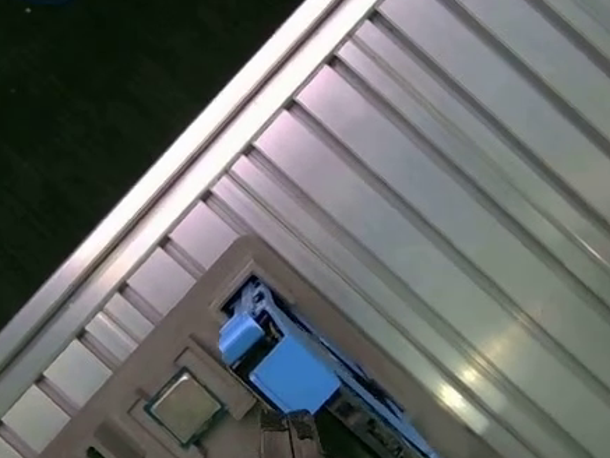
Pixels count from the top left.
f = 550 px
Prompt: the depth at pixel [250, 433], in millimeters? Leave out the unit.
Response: 345

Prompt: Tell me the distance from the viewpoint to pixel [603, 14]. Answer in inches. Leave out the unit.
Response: 14.5

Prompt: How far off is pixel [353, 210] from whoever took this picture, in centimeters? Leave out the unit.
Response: 35.9

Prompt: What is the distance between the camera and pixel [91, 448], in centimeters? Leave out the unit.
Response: 31.9

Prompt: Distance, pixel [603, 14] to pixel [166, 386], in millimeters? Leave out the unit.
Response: 365

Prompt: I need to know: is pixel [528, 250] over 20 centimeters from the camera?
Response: yes

